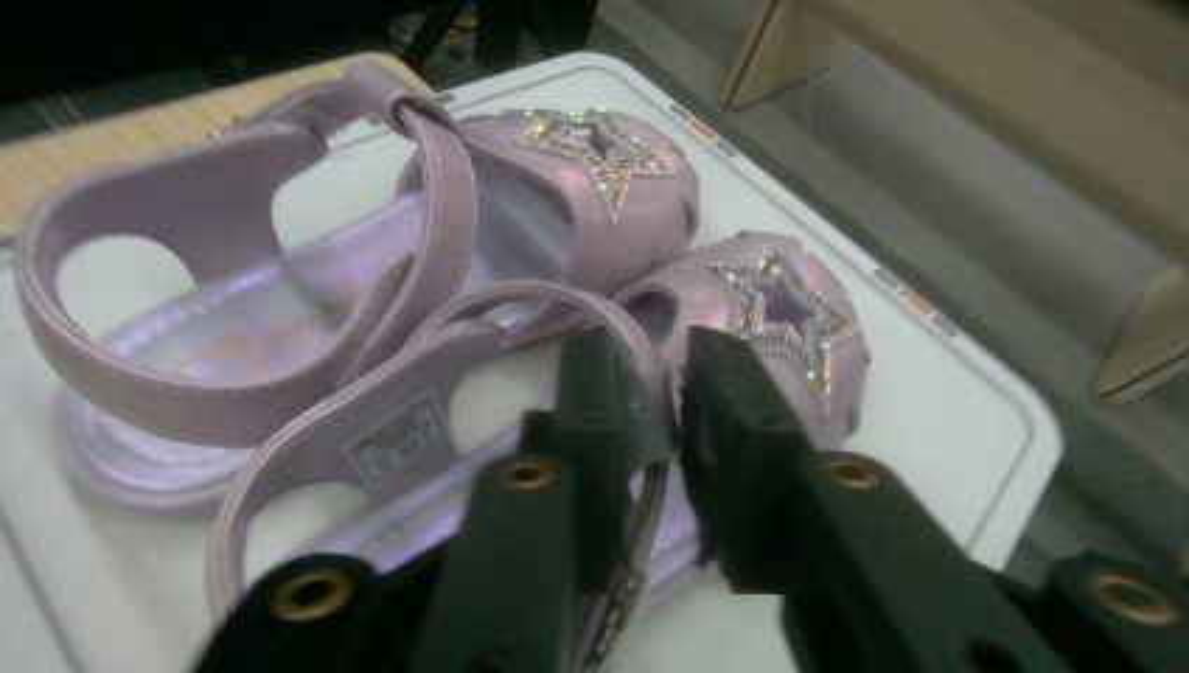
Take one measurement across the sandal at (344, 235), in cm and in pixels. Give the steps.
Real span ≈ 13.3 cm
Endpoints: (68, 380), (582, 112)
Span in pixels = √((582 - 68)² + (380 - 112)²) = 580 px
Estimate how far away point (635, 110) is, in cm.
25.8
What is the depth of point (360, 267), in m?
0.165
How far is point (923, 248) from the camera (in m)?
1.610
